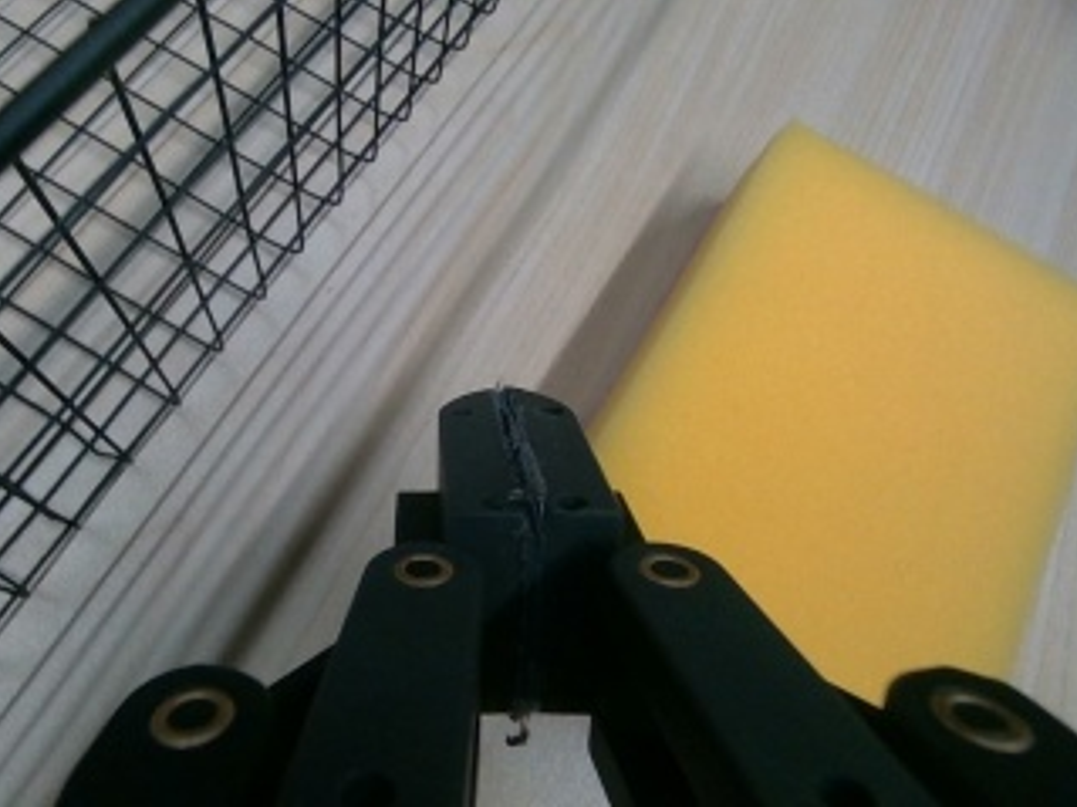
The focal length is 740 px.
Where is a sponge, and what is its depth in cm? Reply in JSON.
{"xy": [855, 440], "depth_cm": 11.8}
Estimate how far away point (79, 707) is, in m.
0.120
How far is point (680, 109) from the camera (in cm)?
17.5
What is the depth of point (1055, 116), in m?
0.188
